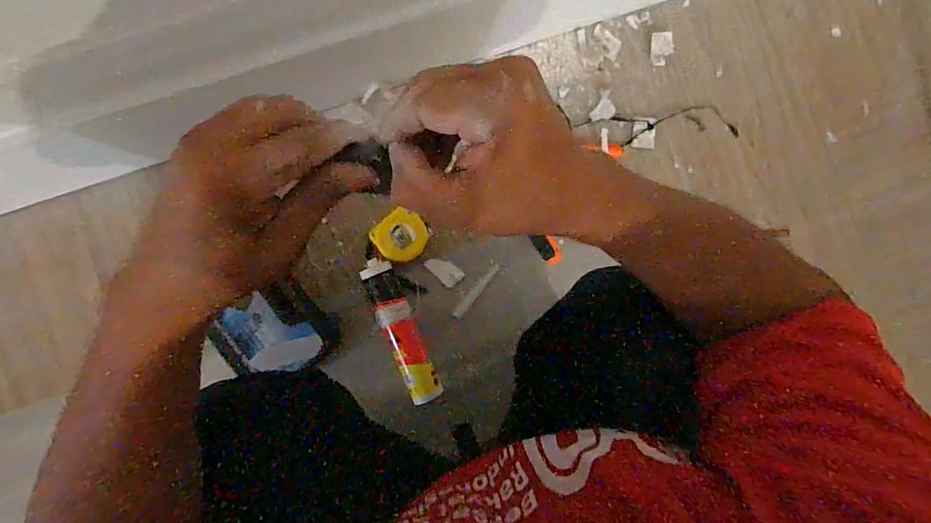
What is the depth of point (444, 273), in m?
0.75
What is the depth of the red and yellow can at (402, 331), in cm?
72.1
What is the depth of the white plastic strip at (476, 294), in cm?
74.9
